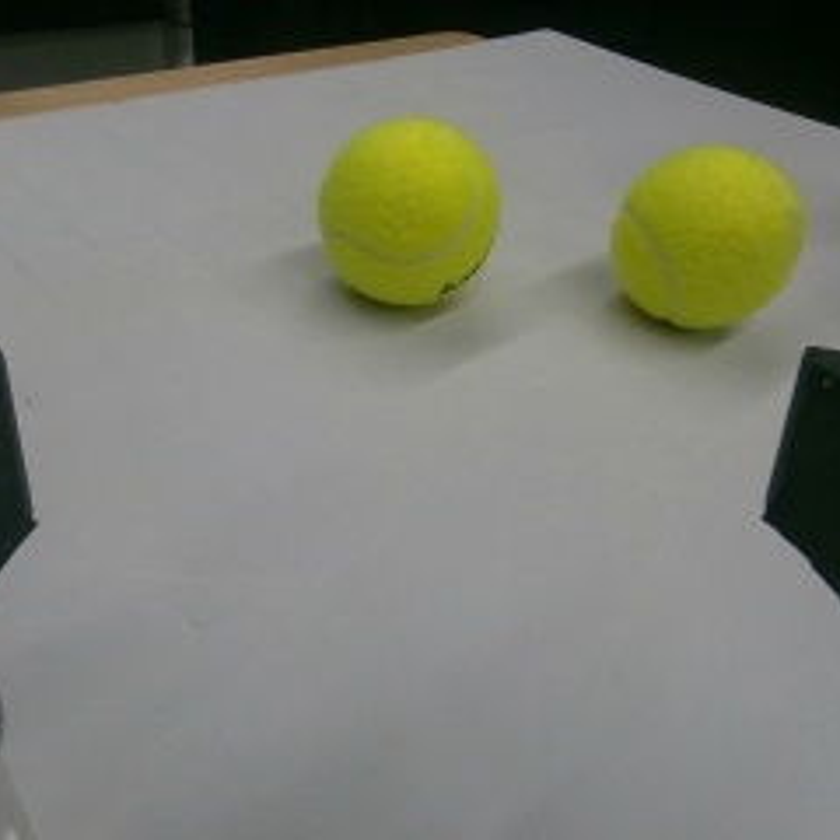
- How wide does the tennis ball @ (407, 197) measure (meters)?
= 0.063
